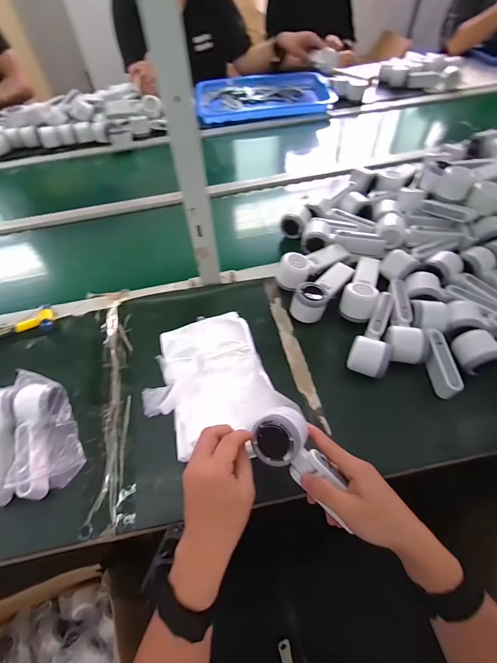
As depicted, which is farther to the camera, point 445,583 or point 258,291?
point 258,291

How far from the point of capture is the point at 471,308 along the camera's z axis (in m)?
0.57

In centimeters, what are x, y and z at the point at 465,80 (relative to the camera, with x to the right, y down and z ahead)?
(71.9, -83.3, 112.9)

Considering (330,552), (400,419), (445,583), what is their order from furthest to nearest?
(400,419) → (330,552) → (445,583)

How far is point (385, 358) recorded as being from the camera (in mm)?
511

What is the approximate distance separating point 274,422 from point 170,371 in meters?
0.20

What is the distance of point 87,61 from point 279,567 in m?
2.62

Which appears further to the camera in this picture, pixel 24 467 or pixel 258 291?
pixel 258 291

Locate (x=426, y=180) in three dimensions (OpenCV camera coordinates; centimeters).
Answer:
(39.6, -33.5, 75.1)

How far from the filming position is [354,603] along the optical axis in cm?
50.0

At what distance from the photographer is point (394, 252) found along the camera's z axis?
0.64 meters

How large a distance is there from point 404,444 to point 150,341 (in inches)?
19.26

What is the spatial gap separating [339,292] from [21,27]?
8.374ft

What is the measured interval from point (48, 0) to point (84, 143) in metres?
1.42

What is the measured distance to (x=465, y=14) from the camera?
1333mm

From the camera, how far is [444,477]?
0.75 meters

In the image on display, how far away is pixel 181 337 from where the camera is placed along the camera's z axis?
532 millimetres

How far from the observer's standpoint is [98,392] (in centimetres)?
54.5

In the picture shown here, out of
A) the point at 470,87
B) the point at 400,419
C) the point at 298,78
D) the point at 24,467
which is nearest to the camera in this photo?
the point at 24,467

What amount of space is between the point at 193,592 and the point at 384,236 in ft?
2.23

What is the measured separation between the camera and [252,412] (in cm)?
41.3

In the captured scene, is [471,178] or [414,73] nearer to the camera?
[471,178]

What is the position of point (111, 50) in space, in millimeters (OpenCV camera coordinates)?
(-785, -1598, 1860)
